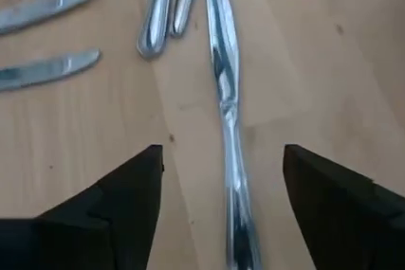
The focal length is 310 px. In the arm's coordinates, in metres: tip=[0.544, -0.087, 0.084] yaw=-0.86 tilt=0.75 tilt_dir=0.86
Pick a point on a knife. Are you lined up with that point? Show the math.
Knife: pixel (223, 92)
Going straight down, the gripper lands at: (233, 184)
Gap right in the picture ≈ -0.004 m
Gap up in the picture ≈ 0.059 m
Picture right, in the arm's axes = (cos(yaw), sin(yaw)) = (cos(-0.86), sin(-0.86)) = (0.652, -0.758)
Picture up, in the arm's axes = (-sin(yaw), cos(yaw)) = (0.758, 0.652)
Move = gap right · picture right + gap up · picture up = -0.004 · (0.652, -0.758) + 0.059 · (0.758, 0.652) = (0.042, 0.042) m
New position = tip + move = (0.544, -0.087) + (0.042, 0.042) = (0.586, -0.045) m
Distance to move = √(0.042² + 0.042²) = 0.059 m
Lined up (within 0.02 m)? 0.059 ≥ 0.02, so no
